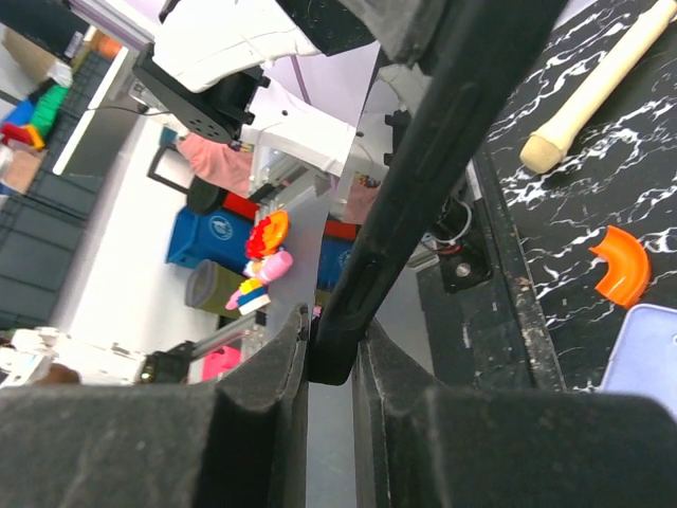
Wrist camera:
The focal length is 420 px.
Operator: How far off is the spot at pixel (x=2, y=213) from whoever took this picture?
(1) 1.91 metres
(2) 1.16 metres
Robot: 1
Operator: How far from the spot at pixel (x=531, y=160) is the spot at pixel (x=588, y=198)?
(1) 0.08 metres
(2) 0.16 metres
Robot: 1
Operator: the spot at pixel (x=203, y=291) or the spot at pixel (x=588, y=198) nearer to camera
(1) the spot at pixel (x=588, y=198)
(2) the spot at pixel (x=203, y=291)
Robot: 1
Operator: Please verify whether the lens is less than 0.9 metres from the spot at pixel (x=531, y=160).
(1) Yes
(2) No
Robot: 1
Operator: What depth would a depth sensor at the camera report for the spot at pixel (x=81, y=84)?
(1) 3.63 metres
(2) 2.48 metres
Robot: 2
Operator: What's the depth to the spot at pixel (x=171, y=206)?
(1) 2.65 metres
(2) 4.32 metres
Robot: 1
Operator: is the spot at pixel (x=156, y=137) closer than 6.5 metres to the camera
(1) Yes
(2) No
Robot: 1
